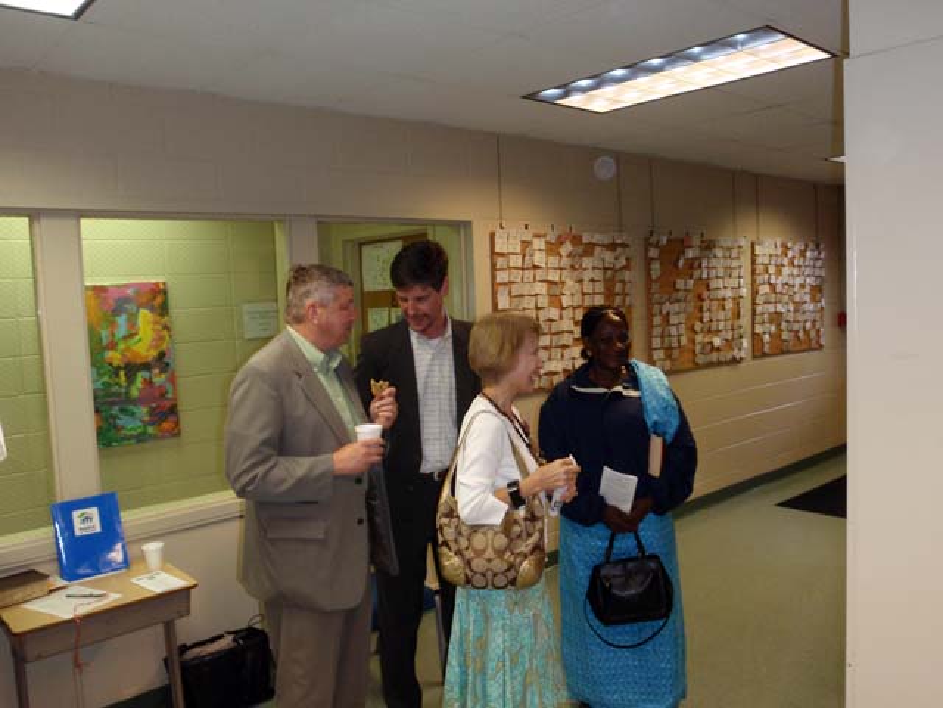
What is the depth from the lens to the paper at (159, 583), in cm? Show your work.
Edges: (131, 579), (188, 584)
True size across the view: about 21.6 cm
Size in pixels = sqrt((188 - 131)^2 + (584 - 579)^2) = 57 px
Focal length: about 760 px
Depth = focal length * true size / size in pixels = 760 * 21.6 / 57 = 288.0 cm
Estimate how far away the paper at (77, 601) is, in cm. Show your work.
Edges: (22, 606), (120, 596)
True size across the view: about 35.8 cm
Size in pixels = sqrt((120 - 22)^2 + (606 - 596)^2) = 99 px
Depth = focal length * true size / size in pixels = 760 * 35.8 / 99 = 274.8 cm
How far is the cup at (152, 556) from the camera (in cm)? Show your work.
Edges: (152, 541), (152, 571)
True size across the view: about 12.1 cm
Size in pixels = 571 - 541 = 30 px
Depth = focal length * true size / size in pixels = 760 * 12.1 / 30 = 306.5 cm
